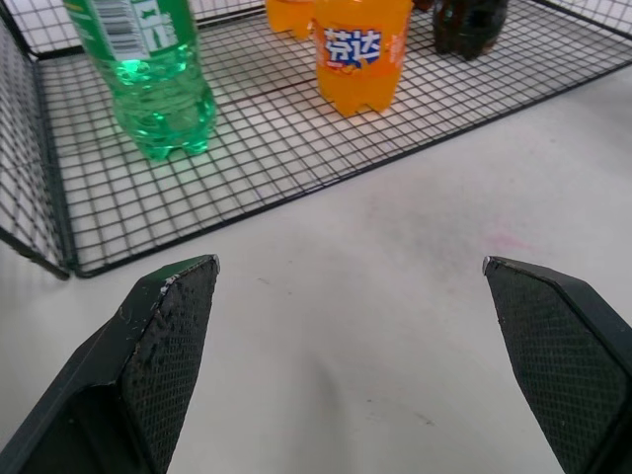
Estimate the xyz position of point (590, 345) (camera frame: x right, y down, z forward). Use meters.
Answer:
(0.045, 0.018, 0.064)

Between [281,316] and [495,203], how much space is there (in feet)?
0.467

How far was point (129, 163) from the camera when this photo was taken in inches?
10.14

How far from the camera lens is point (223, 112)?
0.295m

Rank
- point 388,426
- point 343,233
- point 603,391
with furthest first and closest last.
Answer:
point 343,233 → point 388,426 → point 603,391

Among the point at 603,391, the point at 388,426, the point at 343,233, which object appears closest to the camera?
the point at 603,391

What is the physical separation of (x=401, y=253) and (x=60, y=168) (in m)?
0.226

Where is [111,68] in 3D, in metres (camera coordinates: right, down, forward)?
(-0.113, -0.094, 0.213)

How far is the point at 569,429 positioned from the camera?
0.069m

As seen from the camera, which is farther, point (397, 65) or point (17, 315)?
point (397, 65)

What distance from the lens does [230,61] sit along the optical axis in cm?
34.4

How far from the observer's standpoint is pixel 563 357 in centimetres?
7.1

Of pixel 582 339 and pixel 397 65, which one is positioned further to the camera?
pixel 397 65

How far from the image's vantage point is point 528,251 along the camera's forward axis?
0.677 ft

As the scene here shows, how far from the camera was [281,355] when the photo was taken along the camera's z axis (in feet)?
0.555

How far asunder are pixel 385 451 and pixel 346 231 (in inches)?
4.34

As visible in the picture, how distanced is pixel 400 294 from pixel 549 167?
14.5 cm

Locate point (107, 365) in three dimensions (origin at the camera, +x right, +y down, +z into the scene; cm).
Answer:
(-3.1, 1.9, 5.8)

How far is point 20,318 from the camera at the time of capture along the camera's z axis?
0.596 ft

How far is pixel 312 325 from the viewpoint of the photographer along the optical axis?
0.178m

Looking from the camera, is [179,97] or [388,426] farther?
[179,97]

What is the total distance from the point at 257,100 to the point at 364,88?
8.7 centimetres

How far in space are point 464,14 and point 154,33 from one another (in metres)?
0.237
